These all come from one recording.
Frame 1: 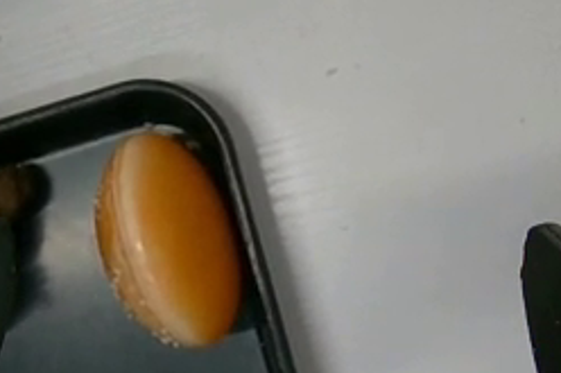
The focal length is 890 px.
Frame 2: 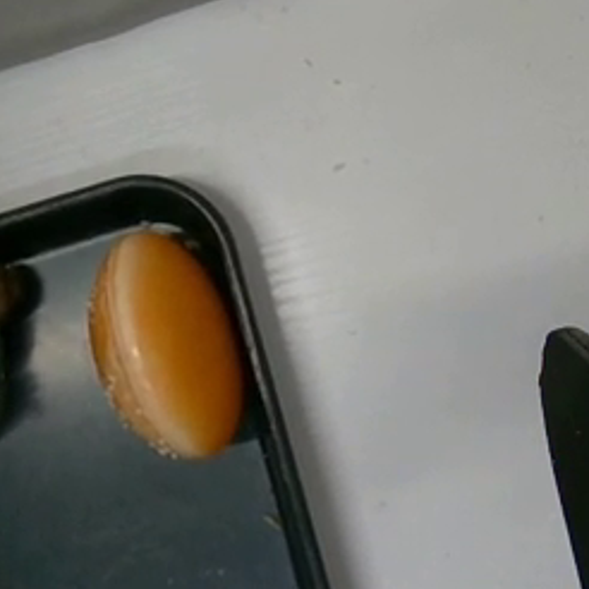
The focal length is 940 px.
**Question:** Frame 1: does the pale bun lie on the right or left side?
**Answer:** Left

